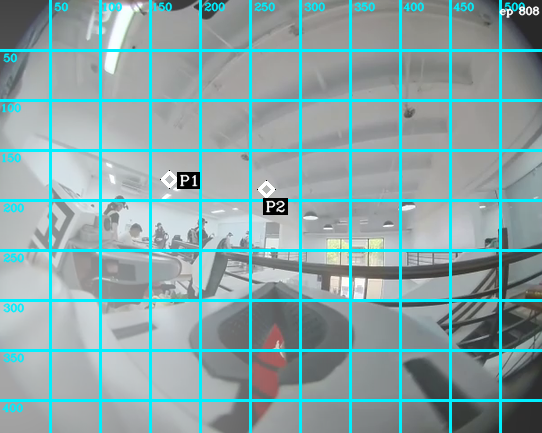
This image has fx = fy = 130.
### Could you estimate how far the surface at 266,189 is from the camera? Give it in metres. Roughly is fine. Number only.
5.0

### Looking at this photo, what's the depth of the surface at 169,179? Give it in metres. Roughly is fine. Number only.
2.5

